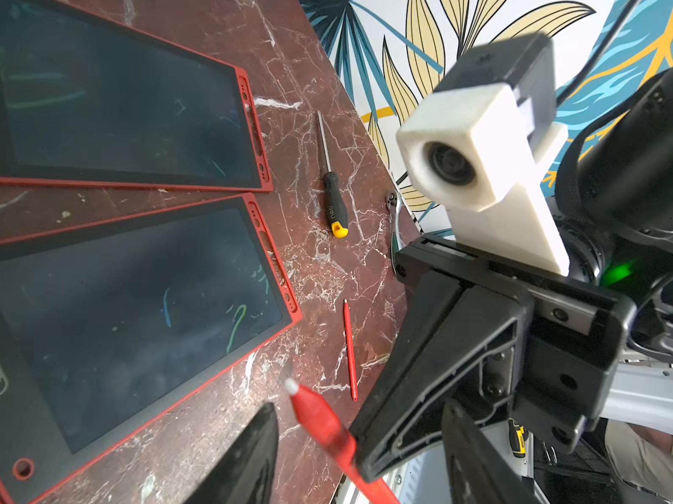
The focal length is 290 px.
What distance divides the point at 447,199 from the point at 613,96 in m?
0.50

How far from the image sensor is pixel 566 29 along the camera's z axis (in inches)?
14.54

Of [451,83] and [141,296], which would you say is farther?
[141,296]

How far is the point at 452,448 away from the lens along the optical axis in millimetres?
82

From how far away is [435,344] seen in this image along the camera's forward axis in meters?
0.11

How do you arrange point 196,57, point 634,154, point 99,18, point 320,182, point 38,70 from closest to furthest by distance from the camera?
point 634,154, point 38,70, point 99,18, point 196,57, point 320,182

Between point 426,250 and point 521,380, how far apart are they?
0.242ft

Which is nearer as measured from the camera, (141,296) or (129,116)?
(141,296)

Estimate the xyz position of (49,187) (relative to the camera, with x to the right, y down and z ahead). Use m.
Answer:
(-0.200, -0.043, 0.217)

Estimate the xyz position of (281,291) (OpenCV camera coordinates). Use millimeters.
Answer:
(-59, 40, 324)

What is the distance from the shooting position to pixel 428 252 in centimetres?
14.8

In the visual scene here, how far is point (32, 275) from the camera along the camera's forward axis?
200 mm

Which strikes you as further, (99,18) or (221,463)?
(99,18)

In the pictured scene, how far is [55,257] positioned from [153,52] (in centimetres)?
19.8

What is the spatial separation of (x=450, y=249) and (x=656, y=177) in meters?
0.09

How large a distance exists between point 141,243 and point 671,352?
1.207 feet

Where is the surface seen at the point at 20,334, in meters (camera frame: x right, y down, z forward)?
(-0.191, 0.047, 0.191)

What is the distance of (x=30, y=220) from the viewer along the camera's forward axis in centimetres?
20.8

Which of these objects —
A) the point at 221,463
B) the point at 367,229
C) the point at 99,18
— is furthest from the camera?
the point at 367,229

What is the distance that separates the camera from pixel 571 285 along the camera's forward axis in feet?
0.35

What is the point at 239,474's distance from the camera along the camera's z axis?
68mm

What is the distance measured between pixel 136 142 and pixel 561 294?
318 millimetres

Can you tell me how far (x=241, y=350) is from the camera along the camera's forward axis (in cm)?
27.8
